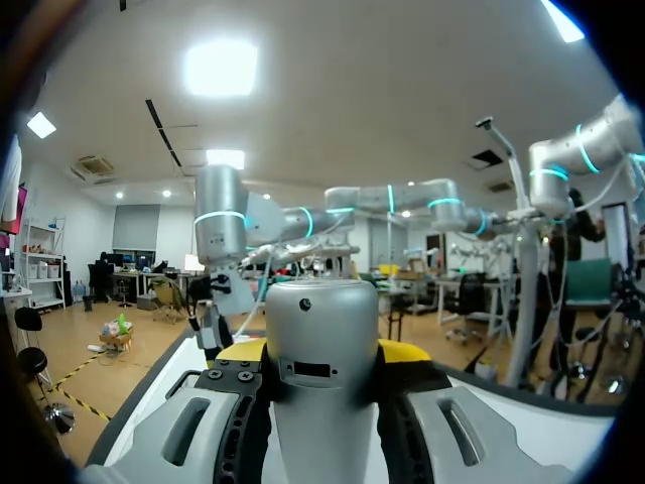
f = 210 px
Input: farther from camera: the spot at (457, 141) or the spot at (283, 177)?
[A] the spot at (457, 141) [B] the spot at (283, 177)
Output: B
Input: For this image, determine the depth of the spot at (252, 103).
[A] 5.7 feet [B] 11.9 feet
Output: A
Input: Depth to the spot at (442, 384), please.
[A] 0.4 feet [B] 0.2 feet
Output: B
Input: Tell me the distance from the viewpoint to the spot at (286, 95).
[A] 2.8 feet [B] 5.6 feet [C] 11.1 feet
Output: B
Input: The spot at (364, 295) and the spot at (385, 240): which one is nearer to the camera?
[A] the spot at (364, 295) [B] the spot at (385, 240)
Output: A
